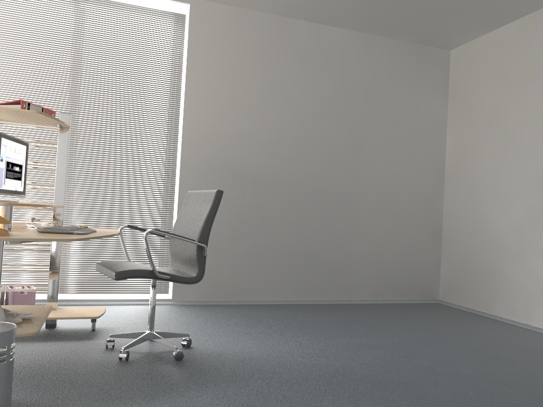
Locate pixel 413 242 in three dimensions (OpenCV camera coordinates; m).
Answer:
(1.64, 0.45, 5.41)

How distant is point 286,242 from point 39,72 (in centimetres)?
283

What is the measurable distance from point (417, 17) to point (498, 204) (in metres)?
2.06

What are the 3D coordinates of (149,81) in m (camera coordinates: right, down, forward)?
(-1.17, -1.17, 4.54)

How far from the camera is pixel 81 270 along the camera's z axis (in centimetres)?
432

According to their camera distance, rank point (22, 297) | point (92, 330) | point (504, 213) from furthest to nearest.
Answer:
point (504, 213)
point (22, 297)
point (92, 330)

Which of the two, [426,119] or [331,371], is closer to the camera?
[331,371]

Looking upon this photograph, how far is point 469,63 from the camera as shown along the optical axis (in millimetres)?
5286

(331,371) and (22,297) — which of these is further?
(22,297)

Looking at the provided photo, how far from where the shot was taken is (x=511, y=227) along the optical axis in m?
4.60

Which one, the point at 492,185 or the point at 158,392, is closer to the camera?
the point at 158,392

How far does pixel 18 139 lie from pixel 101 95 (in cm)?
147

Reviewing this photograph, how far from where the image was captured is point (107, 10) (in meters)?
4.41

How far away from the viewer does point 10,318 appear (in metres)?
2.37

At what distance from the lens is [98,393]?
2255 mm

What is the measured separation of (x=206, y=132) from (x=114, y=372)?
265cm

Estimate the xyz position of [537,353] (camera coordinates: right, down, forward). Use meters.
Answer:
(1.96, 1.10, 3.46)

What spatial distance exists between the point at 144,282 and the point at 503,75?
4.15m

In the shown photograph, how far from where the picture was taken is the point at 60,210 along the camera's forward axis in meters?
3.42

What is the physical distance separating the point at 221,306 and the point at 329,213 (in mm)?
1497

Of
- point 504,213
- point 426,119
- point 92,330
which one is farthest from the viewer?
point 426,119

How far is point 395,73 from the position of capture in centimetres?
535

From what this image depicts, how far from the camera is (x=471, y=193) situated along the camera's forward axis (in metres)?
5.14
